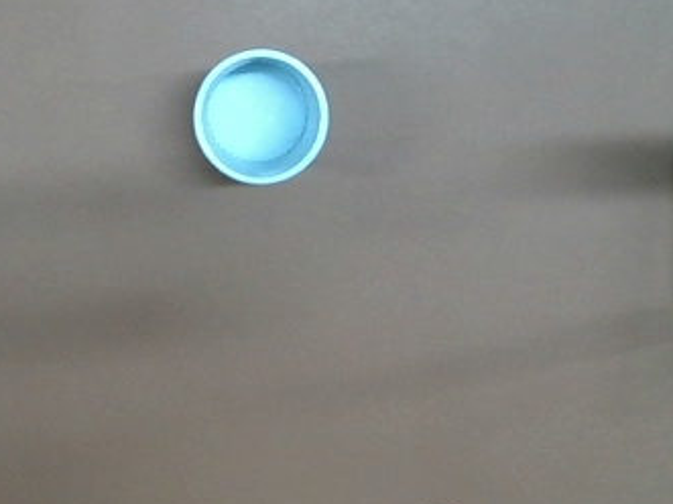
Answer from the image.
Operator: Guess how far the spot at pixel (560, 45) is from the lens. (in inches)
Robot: roughly 24.9 in
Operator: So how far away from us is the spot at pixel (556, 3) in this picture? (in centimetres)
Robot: roughly 62.4 cm
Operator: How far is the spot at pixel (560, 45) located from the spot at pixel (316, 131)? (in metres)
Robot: roughly 0.216 m
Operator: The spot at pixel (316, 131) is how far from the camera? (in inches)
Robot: roughly 21.9 in
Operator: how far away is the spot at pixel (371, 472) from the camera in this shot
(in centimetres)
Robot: roughly 70.4 cm
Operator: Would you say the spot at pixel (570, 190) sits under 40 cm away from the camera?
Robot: no
